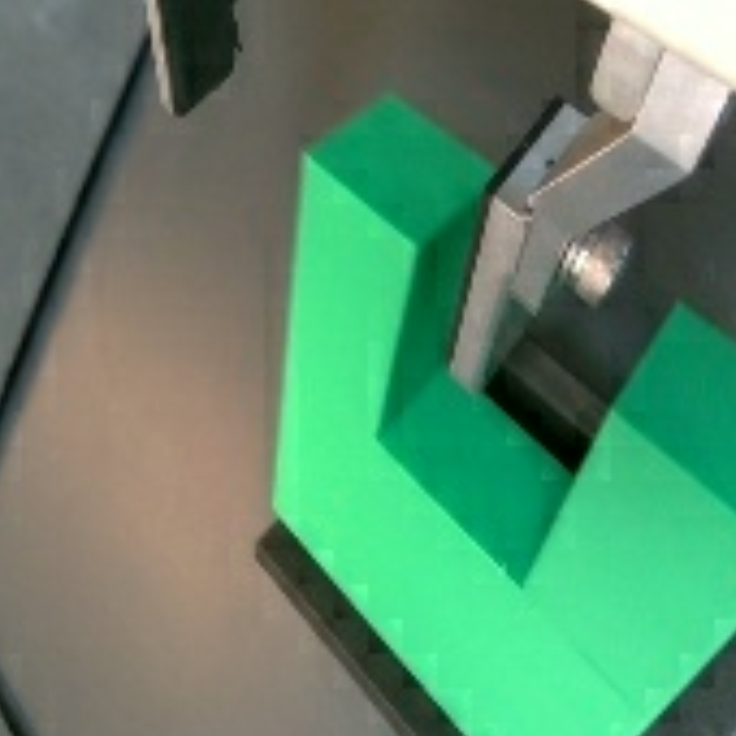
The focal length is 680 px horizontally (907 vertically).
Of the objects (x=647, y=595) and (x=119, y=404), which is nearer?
(x=647, y=595)

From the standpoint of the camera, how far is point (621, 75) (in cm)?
10.2

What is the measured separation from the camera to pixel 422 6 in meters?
0.23

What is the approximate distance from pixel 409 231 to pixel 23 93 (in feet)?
0.68

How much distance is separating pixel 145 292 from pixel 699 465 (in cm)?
21.9

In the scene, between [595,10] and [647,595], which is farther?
[595,10]

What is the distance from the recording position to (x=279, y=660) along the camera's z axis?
0.24 meters

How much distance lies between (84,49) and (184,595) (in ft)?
0.56

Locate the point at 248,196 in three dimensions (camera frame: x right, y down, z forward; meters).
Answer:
(-0.046, -0.050, 0.256)

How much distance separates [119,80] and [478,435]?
0.19 meters

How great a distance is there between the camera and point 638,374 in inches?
4.87

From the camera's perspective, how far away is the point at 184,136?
26.9cm

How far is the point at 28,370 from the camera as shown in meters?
0.30

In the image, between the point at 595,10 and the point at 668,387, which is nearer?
the point at 668,387

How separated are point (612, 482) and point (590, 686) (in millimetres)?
42

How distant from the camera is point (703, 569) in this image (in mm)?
118

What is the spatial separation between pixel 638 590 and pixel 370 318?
2.52 inches

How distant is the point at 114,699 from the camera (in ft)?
0.89

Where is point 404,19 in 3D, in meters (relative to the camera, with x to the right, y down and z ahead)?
(0.012, -0.091, 0.235)

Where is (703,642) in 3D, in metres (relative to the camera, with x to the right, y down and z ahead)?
(0.057, 0.035, 0.124)

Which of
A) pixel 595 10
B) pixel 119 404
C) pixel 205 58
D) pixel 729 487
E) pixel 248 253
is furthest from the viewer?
pixel 119 404

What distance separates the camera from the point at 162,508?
0.874 ft

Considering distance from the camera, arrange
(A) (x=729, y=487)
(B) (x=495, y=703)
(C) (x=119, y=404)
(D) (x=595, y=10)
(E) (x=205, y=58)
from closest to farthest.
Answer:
(A) (x=729, y=487) → (E) (x=205, y=58) → (B) (x=495, y=703) → (D) (x=595, y=10) → (C) (x=119, y=404)
